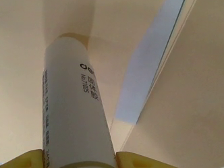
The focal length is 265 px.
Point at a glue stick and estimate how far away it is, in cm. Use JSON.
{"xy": [71, 99], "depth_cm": 9.6}
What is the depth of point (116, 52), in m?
0.141
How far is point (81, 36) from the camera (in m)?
0.140
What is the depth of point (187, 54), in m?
0.136
